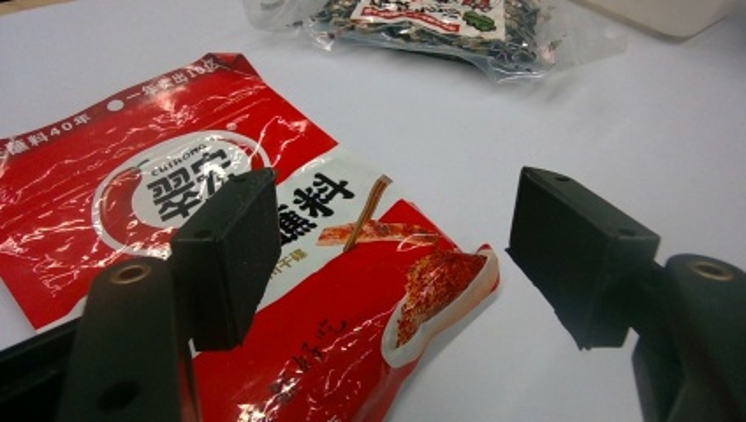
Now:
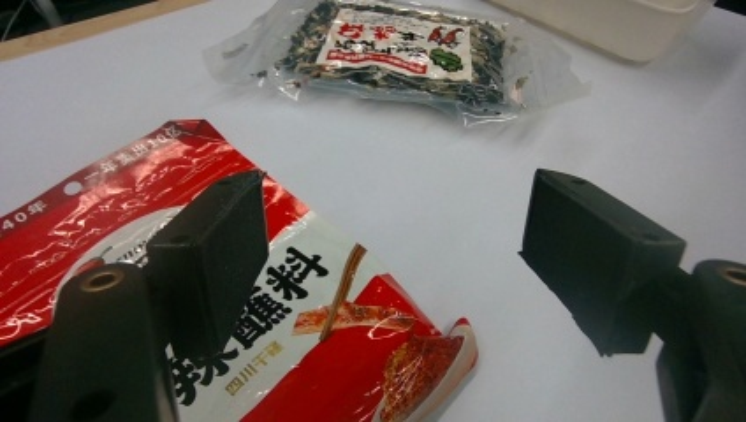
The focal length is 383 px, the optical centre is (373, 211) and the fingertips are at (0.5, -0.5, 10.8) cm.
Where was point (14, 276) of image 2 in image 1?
[59, 176]
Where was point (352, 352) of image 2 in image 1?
[376, 261]
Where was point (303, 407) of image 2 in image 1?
[325, 301]
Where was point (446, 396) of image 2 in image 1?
[466, 311]
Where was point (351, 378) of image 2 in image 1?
[373, 281]
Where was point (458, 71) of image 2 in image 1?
[491, 31]
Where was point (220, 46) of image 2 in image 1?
out of view
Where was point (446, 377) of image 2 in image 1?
[468, 289]
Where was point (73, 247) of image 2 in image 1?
[113, 156]
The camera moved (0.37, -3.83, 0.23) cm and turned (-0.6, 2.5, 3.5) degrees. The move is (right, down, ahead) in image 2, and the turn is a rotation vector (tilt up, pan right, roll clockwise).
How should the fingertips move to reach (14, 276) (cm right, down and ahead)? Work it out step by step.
Match in image 1: (59, 176)
Lens distortion: small
With the camera's turn undone = (59, 176) rotated by (0.6, -2.5, -3.5) degrees = (28, 191)
Shift in y = 191 - 276 = -85 px
Pixels from centre = 191 - 211 = -20 px
Depth = (focal length * move down - pixels from centre * move ahead) / shift = (383 * (-3.83) - (-20) * 0.23) / (-85) = (-1466.89 - (-4.6)) / (-85) = -1462.29 / (-85) = 17.2 cm
Right of the camera = (x - centre x) * depth / focal length = (14 - 373) * 17.2 / 383 = -16.1 cm
Down from the camera = (y - centre y) * depth / focal length = (276 - 211) * 17.2 / 383 = 2.9 cm
Offset = (right, down, depth) - fingertips = (-16.1, 2.9, 17.2) - (0.5, -0.5, 10.8) = (-16.6, 3.4, 6.4) cm
Would the fingertips close on that exact spot? no
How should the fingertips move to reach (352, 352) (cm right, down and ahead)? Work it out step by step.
Match in image 1: (376, 261)
Lens distortion: small
With the camera's turn undone = (376, 261) rotated by (0.6, -2.5, -3.5) degrees = (362, 257)
Shift in y = 257 - 352 = -95 px
Pixels from centre = 257 - 211 = 46 px
Depth = (focal length * move down - pixels from centre * move ahead) / shift = (383 * (-3.83) - 46 * 0.23) / (-95) = (-1466.89 - 10.58) / (-95) = -1477.47 / (-95) = 15.6 cm
Right of the camera = (x - centre x) * depth / focal length = (352 - 373) * 15.6 / 383 = -0.9 cm
Down from the camera = (y - centre y) * depth / focal length = (352 - 211) * 15.6 / 383 = 5.7 cm
Offset = (right, down, depth) - fingertips = (-0.9, 5.7, 15.6) - (0.5, -0.5, 10.8) = (-1.4, 6.2, 4.8) cm
Would the fingertips close on that exact spot? no
